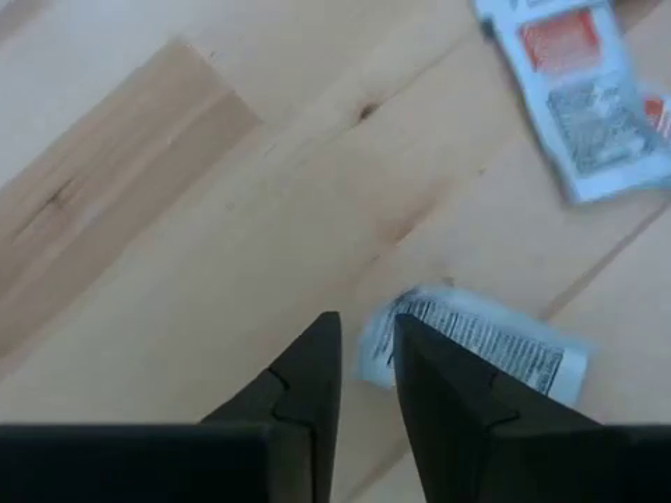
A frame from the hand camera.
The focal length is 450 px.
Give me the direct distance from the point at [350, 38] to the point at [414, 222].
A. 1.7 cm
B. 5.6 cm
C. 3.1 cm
B.
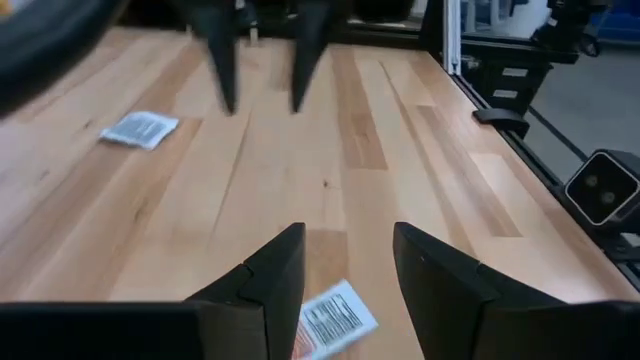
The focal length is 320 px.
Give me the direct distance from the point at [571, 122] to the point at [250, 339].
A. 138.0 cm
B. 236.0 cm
B.
